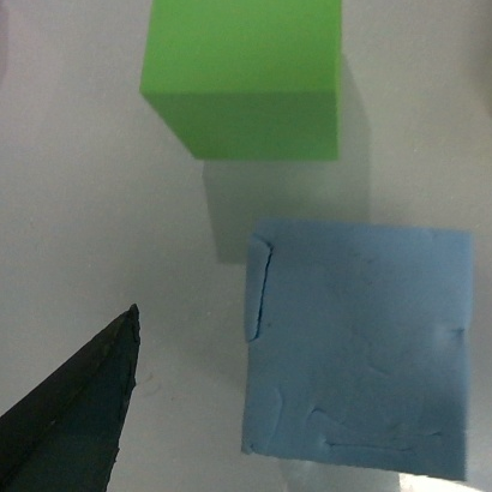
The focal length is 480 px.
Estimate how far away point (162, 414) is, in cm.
18.9
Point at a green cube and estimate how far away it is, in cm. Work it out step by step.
Position in the image: (243, 66)
Endpoints: (147, 43), (340, 43)
Size in pixels = 340 − 147 = 193 px
Real size ≈ 6.3 cm
Depth = focal length × real size ÷ size in pixels = 480 × 6.3 ÷ 193 = 15.7 cm
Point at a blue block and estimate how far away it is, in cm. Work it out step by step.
Position in the image: (357, 315)
Endpoints: (352, 465), (362, 224)
Size in pixels = √((362 − 352)² + (465 − 224)²) = 241 px
Real size ≈ 5.8 cm
Depth = focal length × real size ÷ size in pixels = 480 × 5.8 ÷ 241 = 11.6 cm
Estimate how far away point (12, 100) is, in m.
0.232
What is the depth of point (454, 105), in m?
0.207
